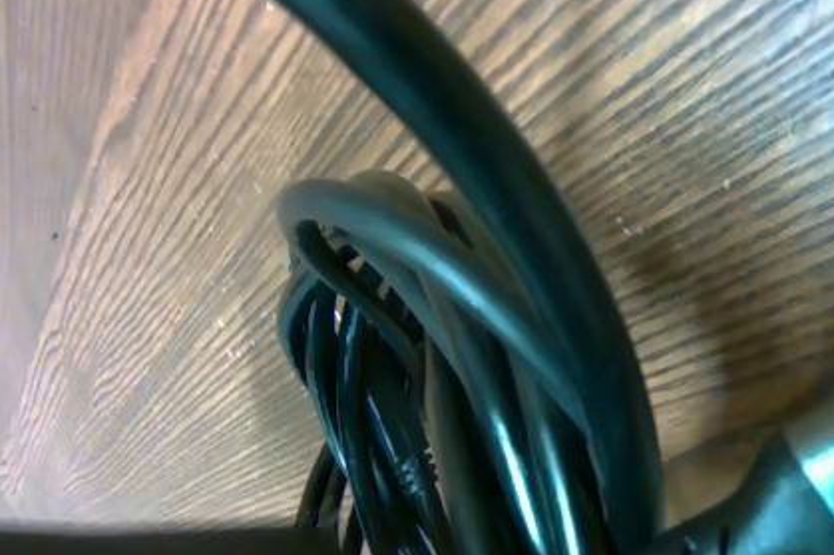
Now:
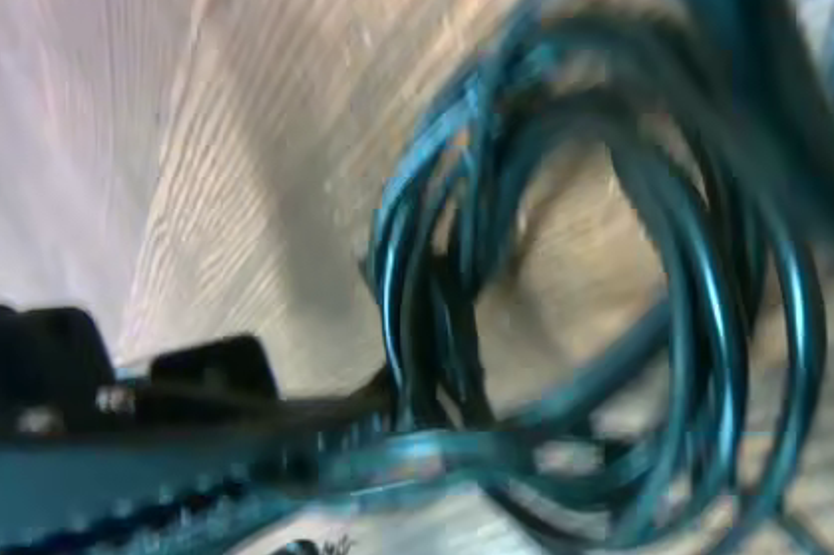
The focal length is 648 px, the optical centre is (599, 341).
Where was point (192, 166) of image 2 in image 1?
[88, 285]
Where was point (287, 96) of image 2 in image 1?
[182, 232]
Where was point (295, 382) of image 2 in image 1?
[187, 510]
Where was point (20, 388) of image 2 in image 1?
out of view
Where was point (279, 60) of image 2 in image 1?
[175, 198]
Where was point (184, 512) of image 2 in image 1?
moved
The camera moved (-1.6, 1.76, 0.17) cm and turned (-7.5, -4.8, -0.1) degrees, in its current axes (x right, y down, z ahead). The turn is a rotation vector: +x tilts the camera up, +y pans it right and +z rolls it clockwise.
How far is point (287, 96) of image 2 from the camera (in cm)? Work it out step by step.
Same point in image 1: (182, 232)
Lens distortion: small
With the camera's turn undone = (182, 232) rotated by (7.5, 4.8, 0.1) degrees = (244, 149)
Disparity in y = 149 − 96 = 53 px
Pixels from centre = 149 − 341 = -192 px
Depth = (focal length × move down − pixels from centre × move ahead) / disparity = (648 × 1.76 − (-192) × 0.17) / 53 = (1140.48 − (-32.64)) / 53 = 1173.12 / 53 = 22.1 cm
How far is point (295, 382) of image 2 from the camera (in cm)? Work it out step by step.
Same point in image 1: (187, 510)
Lens distortion: small
With the camera's turn undone = (187, 510) rotated by (7.5, 4.8, 0.1) degrees = (268, 416)
Disparity in y = 416 − 382 = 34 px
Pixels from centre = 416 − 341 = 75 px
Depth = (focal length × move down − pixels from centre × move ahead) / disparity = (648 × 1.76 − 75 × 0.17) / 34 = (1140.48 − 12.75) / 34 = 1127.73 / 34 = 33.2 cm
